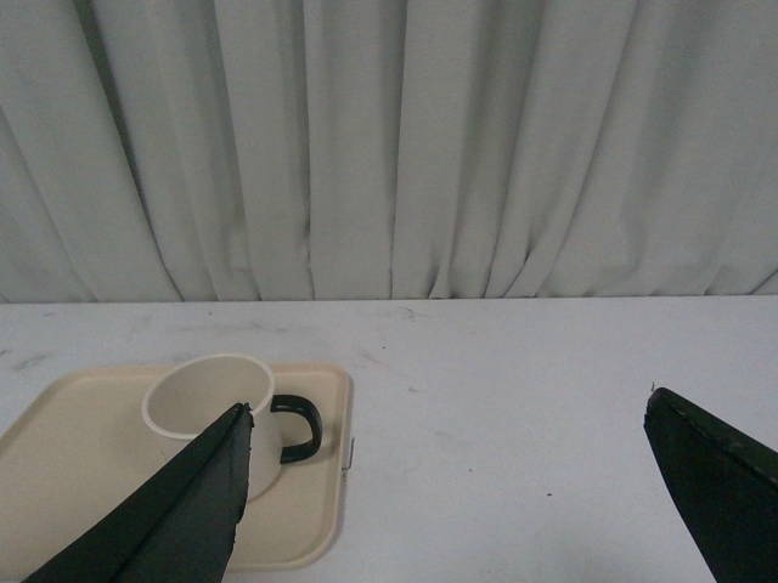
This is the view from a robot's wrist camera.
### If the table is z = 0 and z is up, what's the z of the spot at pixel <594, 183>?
16.5 cm

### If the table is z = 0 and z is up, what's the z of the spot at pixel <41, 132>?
23.0 cm

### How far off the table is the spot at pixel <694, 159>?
19.3 cm

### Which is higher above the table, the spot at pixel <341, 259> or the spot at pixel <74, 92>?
the spot at pixel <74, 92>

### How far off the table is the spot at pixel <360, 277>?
3.9 cm

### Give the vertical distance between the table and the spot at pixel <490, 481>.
0.0 cm

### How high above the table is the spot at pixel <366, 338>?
0.0 cm

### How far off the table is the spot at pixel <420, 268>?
5.3 cm

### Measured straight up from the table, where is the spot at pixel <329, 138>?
21.9 cm

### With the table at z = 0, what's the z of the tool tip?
26.3 cm

